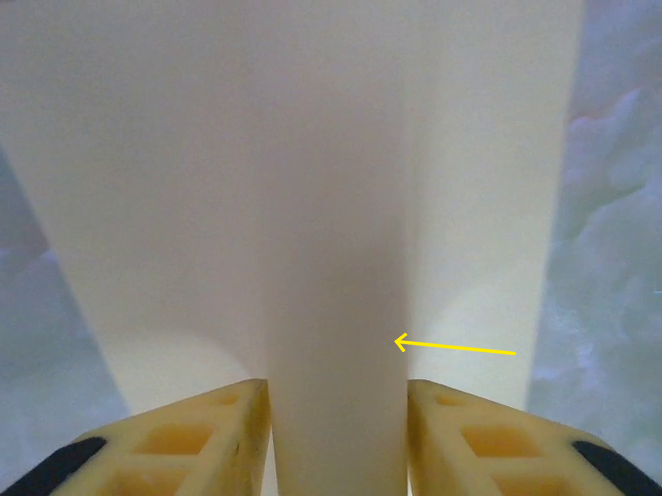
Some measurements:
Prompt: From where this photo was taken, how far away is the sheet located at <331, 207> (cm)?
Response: 9.1 centimetres

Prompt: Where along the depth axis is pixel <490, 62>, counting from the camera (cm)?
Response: 10.7 centimetres

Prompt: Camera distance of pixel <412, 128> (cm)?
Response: 9.6 centimetres

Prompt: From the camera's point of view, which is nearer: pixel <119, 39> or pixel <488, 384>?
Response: pixel <119, 39>

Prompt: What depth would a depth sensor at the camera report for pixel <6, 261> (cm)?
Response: 10.5 centimetres

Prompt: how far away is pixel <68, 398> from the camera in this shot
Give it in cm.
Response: 11.7 centimetres

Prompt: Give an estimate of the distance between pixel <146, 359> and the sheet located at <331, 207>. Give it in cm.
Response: 7.2 centimetres

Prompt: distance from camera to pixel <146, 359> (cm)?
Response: 11.7 centimetres

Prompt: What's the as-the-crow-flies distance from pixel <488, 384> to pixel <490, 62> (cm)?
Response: 9.9 centimetres

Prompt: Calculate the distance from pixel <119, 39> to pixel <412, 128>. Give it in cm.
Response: 7.2 centimetres

